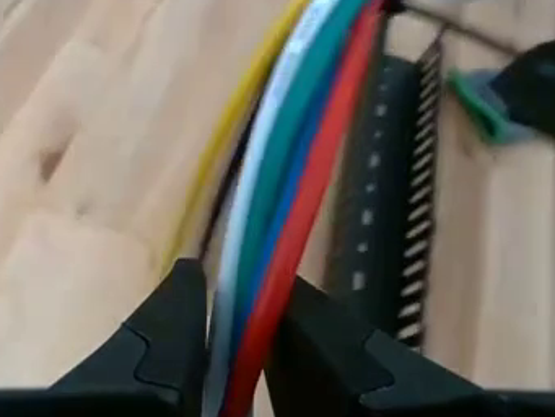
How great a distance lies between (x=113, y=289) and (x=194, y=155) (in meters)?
0.114

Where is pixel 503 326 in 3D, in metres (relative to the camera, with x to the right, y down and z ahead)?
(0.150, 0.079, 0.386)

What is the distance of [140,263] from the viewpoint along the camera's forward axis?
33.0cm

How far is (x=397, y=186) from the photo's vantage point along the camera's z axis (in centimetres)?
40.6

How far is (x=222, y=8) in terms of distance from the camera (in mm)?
447

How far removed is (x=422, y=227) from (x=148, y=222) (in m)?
0.193

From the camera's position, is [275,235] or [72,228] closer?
[275,235]

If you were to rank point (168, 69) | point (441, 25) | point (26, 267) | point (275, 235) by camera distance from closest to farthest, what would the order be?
point (275, 235) < point (26, 267) < point (168, 69) < point (441, 25)

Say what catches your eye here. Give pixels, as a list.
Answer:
- cables (292, 193)

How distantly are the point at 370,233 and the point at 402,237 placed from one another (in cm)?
2.3

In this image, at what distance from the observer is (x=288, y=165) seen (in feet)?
0.301

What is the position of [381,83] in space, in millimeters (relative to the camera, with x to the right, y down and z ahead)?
(83, -103, 450)

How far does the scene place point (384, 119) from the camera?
432mm

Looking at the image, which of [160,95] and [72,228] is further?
[160,95]

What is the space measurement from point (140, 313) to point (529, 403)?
0.175 feet

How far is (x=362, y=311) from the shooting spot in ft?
1.179

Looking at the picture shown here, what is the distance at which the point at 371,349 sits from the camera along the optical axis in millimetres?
72

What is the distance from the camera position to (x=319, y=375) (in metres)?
0.073
